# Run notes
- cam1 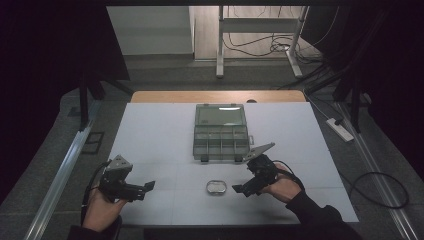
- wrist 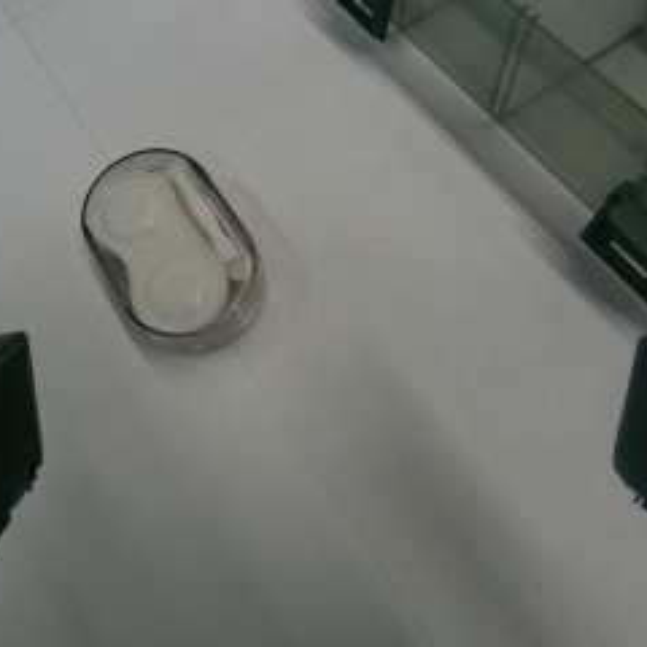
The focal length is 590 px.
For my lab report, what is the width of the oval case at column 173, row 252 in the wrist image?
0.042 m
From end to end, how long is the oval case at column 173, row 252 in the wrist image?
0.064 m
